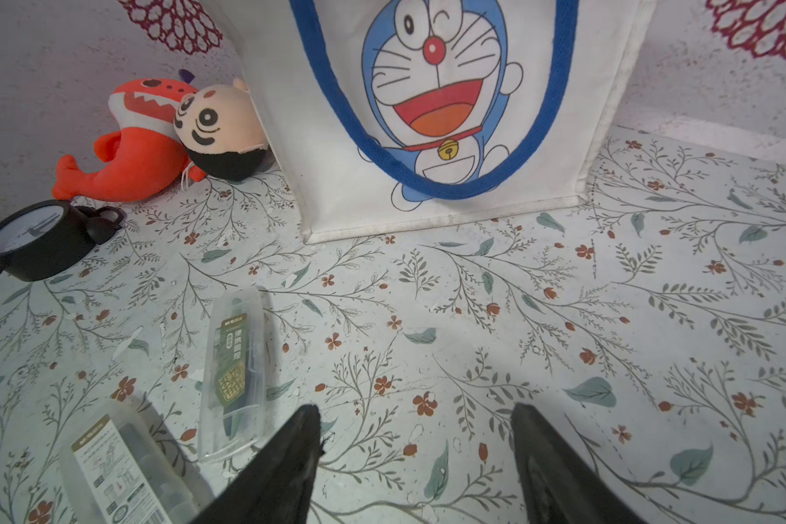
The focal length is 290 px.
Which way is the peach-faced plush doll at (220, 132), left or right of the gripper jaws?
left
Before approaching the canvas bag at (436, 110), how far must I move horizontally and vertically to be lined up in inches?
Just 0.6 inches right and 3.1 inches up.
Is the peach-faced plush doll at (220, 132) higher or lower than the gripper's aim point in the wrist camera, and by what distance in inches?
Target offset 2.1 inches up.
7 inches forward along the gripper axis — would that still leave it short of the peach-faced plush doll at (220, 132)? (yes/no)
yes
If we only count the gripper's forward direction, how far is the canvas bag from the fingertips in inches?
8.3 inches ahead.
